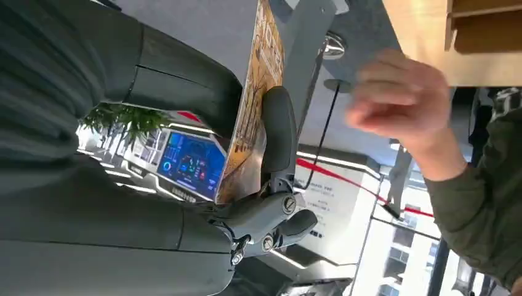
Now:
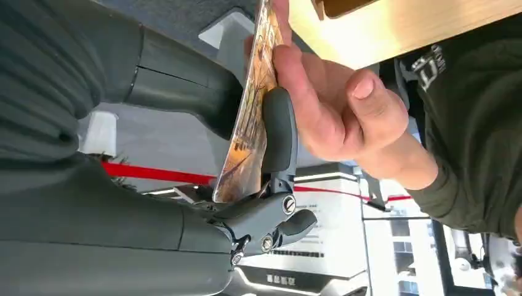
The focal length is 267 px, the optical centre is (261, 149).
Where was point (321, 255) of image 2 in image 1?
[319, 236]
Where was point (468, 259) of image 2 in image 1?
[465, 294]
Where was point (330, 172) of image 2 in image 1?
[357, 163]
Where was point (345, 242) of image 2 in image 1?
[346, 232]
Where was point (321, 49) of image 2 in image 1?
[413, 56]
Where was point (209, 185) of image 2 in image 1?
hidden
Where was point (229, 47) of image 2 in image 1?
[306, 11]
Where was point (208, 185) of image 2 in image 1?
hidden
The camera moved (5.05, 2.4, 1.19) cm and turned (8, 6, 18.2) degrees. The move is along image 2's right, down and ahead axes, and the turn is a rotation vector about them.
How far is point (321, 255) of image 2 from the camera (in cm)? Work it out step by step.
Match in image 1: (319, 236)
Lens distortion: small
Without the rotation = (319, 236) rotated by (-8, -6, -18.2) degrees = (324, 257)
Disparity in x = 324 - 321 = 3 px, too small to triangulate
Depth ≈ 467.5 cm
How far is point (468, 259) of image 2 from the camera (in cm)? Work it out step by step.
Match in image 1: (465, 294)
Lens distortion: small
Without the rotation = (465, 294) rotated by (-8, -6, -18.2) degrees = (475, 263)
Disparity in x = 475 - 468 = 7 px, too small to triangulate
Depth ≈ 154.2 cm
